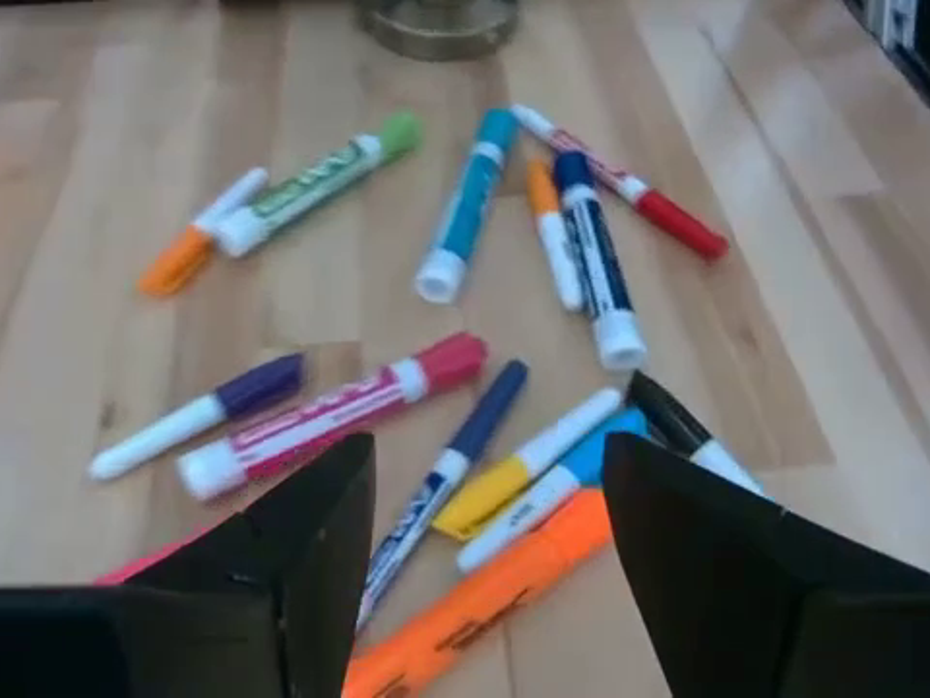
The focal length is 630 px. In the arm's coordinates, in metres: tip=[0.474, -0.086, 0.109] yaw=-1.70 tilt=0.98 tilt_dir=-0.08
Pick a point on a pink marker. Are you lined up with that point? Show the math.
Pink marker: pixel (285, 439)
Where the gripper would land if it went straight down: (497, 614)
Offset right in the picture ≈ -0.073 m
Offset up in the picture ≈ 0.060 m
Picture right, in the arm's axes = (cos(yaw), sin(yaw)) = (cos(-1.70), sin(-1.70)) = (-0.129, -0.992)
Picture up, in the arm's axes = (-sin(yaw), cos(yaw)) = (0.992, -0.129)
Move = offset right × picture right + offset up × picture up = -0.073 × (-0.129, -0.992) + 0.060 × (0.992, -0.129) = (0.069, 0.065) m
New position = tip + move = (0.474, -0.086) + (0.069, 0.065) = (0.543, -0.021) m
Length of the move = √(0.069² + 0.065²) = 0.095 m
Lined up (within 0.02 m)? 0.095 ≥ 0.02, so no
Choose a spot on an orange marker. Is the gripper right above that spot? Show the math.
Orange marker: pixel (402, 666)
Where the gripper would land if it went straight down: (497, 614)
Offset right in the picture ≈ -0.028 m
Offset up in the picture ≈ -0.015 m
Picture right, in the arm's axes = (cos(yaw), sin(yaw)) = (cos(-1.70), sin(-1.70)) = (-0.129, -0.992)
Picture up, in the arm's axes = (-sin(yaw), cos(yaw)) = (0.992, -0.129)
Move = offset right × picture right + offset up × picture up = -0.028 × (-0.129, -0.992) + (-0.015) × (0.992, -0.129) = (-0.011, 0.030) m
New position = tip + move = (0.474, -0.086) + (-0.011, 0.030) = (0.463, -0.056) m
Length of the move = √((-0.011)² + 0.030²) = 0.032 m
Lined up (within 0.02 m)? 0.032 ≥ 0.02, so no
